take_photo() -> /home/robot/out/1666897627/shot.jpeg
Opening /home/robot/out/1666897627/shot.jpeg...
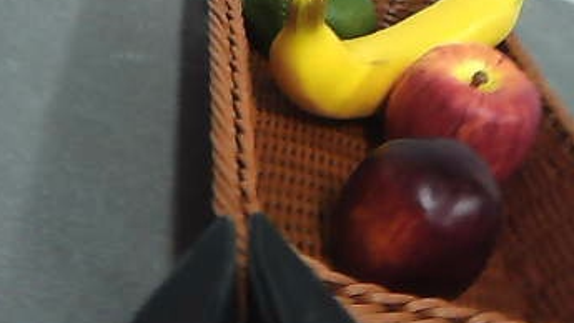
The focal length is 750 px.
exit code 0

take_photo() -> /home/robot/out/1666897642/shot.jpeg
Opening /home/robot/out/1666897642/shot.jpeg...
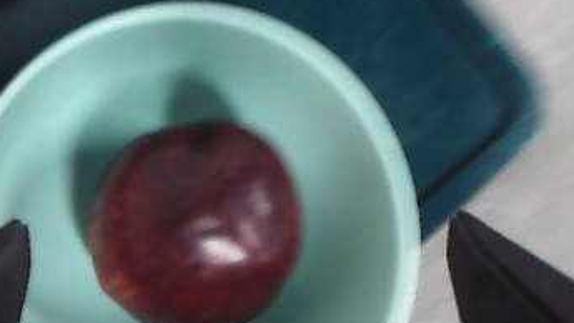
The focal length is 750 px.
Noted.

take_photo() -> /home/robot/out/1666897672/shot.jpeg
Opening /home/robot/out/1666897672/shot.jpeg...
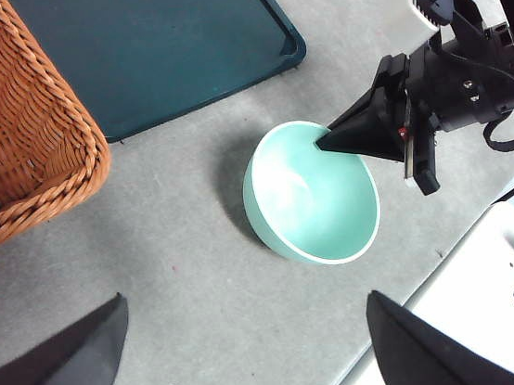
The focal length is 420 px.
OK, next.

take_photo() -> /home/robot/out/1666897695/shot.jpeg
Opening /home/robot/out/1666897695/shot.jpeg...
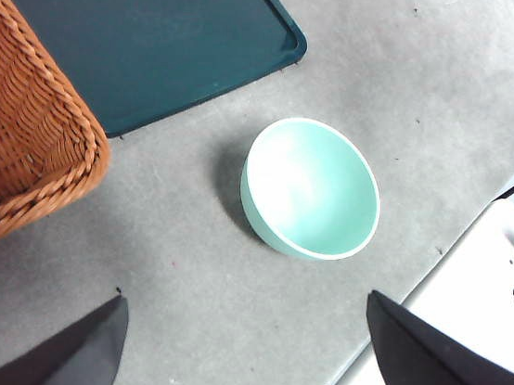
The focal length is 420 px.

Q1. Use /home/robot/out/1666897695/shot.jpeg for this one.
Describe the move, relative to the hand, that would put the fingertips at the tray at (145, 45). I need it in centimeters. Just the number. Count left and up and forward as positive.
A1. +9.4, +7.1, +29.8

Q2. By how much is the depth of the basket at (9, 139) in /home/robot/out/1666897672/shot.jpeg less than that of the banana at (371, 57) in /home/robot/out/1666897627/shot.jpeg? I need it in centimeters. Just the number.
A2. 9.1

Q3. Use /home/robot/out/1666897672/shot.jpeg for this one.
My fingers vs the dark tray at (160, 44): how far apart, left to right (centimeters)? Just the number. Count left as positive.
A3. +8.3

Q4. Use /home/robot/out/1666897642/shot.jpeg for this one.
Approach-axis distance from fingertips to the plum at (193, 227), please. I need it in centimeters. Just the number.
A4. 7.3

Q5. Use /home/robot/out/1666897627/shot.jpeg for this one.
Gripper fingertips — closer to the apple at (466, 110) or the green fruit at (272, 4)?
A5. apple

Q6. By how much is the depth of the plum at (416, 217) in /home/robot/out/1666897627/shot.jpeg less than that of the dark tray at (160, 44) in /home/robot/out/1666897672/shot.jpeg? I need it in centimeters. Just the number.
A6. 11.1

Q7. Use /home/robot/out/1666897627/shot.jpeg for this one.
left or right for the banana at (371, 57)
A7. right

